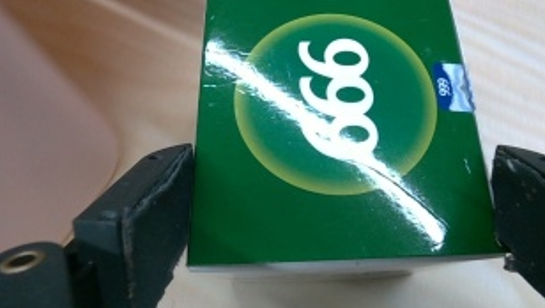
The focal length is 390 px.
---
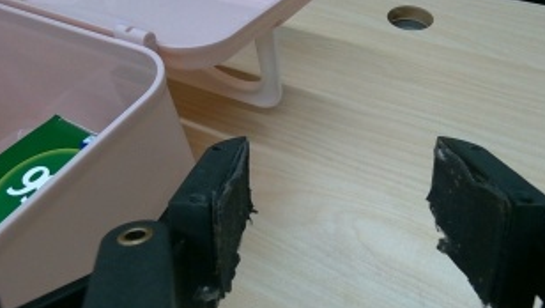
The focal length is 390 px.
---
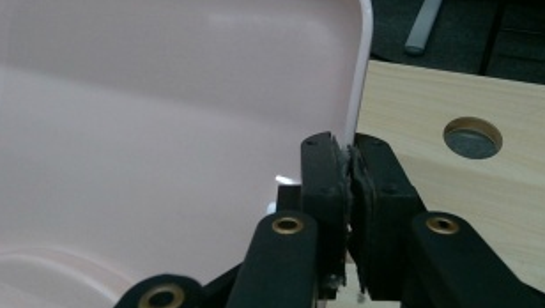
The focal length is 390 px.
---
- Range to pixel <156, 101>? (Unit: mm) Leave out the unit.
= 166
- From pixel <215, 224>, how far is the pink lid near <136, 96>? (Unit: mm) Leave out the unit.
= 66
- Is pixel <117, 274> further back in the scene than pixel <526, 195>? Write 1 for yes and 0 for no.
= 0
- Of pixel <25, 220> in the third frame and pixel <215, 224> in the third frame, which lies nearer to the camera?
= pixel <215, 224> in the third frame
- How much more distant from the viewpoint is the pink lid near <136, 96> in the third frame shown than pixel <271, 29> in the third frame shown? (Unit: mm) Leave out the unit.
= 33
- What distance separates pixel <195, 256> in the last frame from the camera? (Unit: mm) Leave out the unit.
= 156
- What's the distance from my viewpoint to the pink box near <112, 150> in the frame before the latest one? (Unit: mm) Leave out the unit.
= 156
